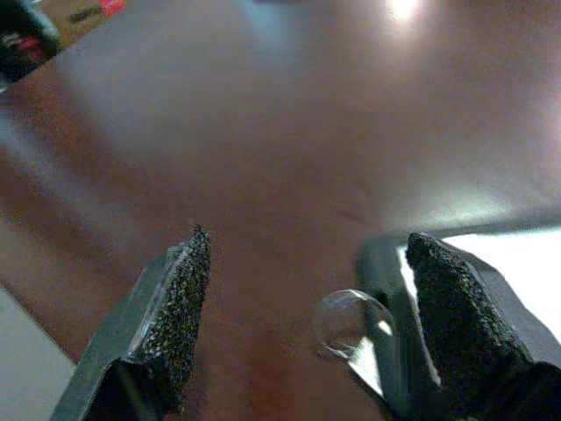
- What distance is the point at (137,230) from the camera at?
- About 18.7 cm
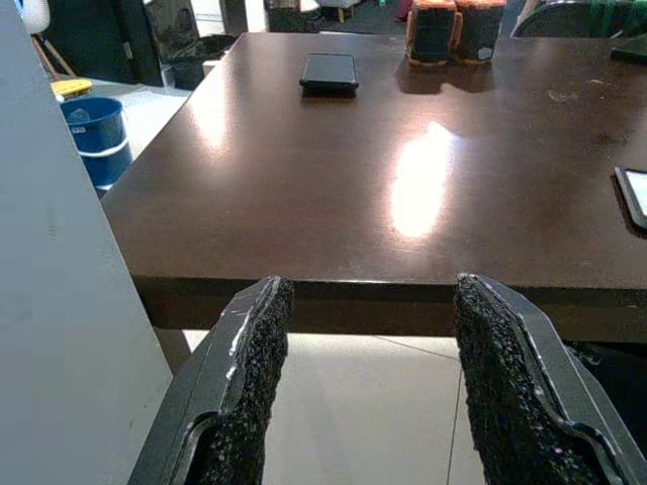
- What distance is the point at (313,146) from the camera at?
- About 38.9 cm
